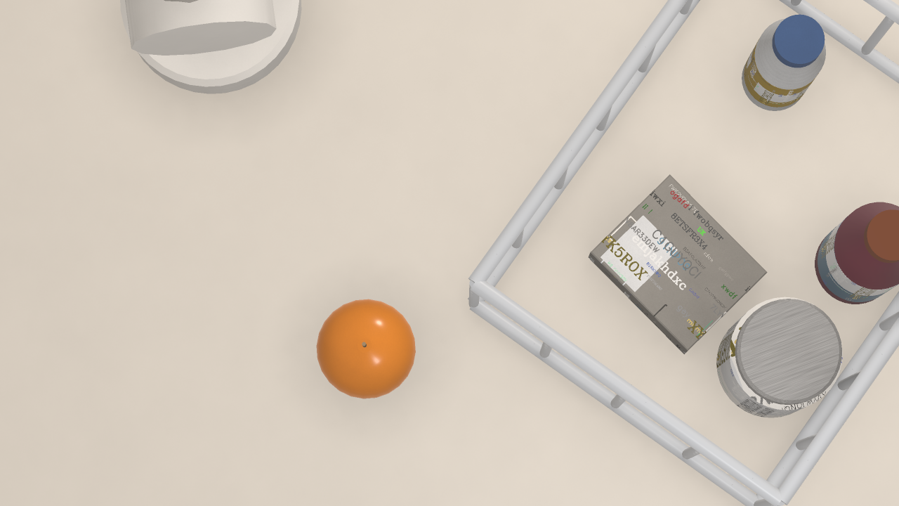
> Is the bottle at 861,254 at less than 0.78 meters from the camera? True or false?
False.
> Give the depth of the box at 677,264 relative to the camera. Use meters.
~1.75 meters.
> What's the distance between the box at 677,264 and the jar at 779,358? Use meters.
~0.12 meters.
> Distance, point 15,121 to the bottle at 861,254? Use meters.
~0.55 meters.
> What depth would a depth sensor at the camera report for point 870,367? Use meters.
~1.64 meters.
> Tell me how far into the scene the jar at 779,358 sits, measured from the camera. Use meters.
~1.66 meters.
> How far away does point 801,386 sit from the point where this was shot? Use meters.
~1.66 meters.
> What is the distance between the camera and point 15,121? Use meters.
~1.80 meters.
